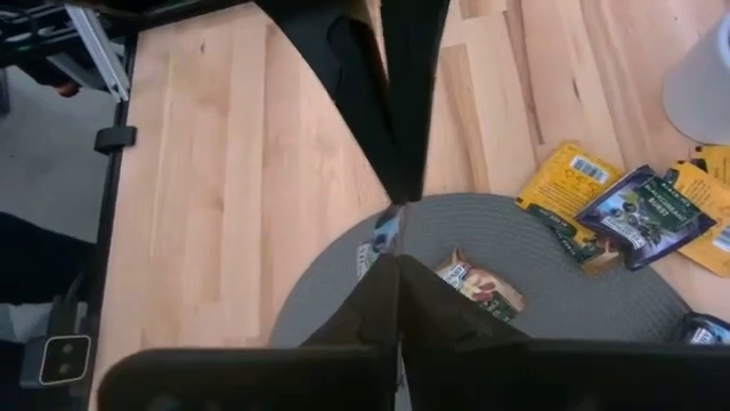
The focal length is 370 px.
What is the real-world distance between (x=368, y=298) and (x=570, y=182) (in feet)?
0.987

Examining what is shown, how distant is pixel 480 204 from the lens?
1.099 feet

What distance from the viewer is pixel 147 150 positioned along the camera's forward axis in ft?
1.481

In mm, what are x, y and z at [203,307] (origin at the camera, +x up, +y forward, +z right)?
(-103, 378, -162)

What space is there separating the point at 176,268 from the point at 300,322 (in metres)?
0.158

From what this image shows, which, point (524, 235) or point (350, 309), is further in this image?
point (524, 235)

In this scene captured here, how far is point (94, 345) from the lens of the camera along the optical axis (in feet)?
1.289

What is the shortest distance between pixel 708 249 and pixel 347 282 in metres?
0.289

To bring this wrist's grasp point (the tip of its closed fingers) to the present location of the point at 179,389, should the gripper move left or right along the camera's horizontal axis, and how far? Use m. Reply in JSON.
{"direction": "left", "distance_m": 0.028}

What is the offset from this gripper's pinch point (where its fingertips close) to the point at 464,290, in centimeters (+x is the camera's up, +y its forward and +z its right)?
(-5.2, 20.4, 7.7)

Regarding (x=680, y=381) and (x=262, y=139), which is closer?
(x=680, y=381)

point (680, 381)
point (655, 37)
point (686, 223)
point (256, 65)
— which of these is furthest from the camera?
point (256, 65)

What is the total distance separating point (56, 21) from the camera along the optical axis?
53.6 centimetres

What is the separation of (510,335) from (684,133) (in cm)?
36.0

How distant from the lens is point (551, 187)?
0.318 m

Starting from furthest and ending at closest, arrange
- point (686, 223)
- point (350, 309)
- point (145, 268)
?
1. point (145, 268)
2. point (686, 223)
3. point (350, 309)

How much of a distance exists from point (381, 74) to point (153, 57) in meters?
0.510

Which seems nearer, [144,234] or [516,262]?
[516,262]

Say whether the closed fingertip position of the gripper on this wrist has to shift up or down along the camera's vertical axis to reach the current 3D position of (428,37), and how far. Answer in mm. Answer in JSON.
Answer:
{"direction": "up", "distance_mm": 58}

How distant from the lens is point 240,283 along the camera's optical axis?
0.375 meters

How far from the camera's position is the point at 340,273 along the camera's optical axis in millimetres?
350

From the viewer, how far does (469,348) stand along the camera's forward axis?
0.187ft

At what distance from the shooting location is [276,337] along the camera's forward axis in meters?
0.349

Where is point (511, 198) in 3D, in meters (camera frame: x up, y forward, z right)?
(0.008, 0.330, 0.134)

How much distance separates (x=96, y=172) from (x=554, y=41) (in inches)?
22.60

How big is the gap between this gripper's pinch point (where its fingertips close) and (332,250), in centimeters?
25.2

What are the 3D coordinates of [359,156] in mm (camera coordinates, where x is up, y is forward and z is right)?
(52, 379, -2)
